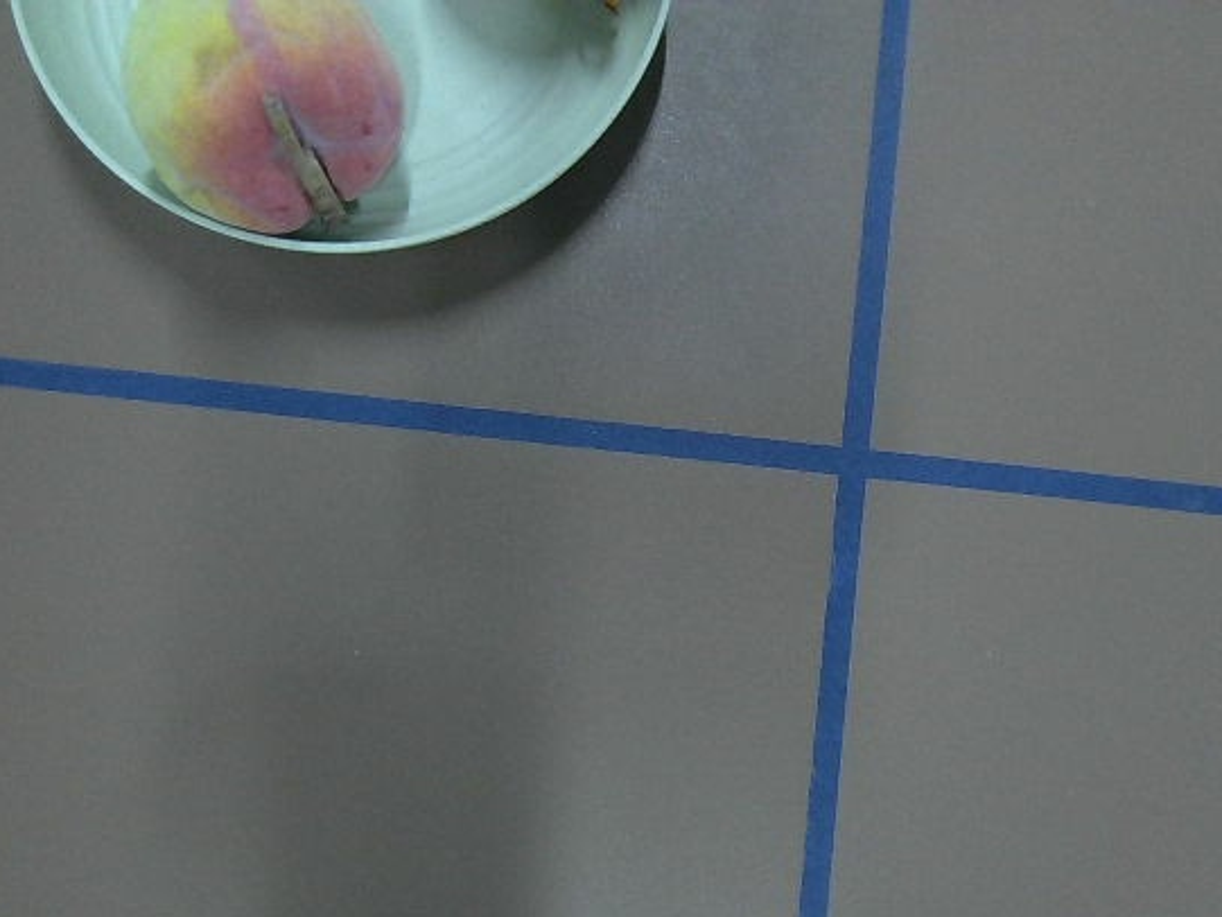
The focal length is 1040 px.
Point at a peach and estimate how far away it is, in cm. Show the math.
Position in the image: (267, 102)
Opposite edges: (132, 117), (403, 117)
Apparent size = 403 − 132 = 271 px
Actual size ≈ 8.0 cm
Distance = focal length × actual size ÷ apparent size = 1040 × 8.0 ÷ 271 = 30.7 cm
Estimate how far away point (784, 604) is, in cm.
36.9
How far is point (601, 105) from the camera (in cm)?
36.0
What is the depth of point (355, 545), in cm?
36.7
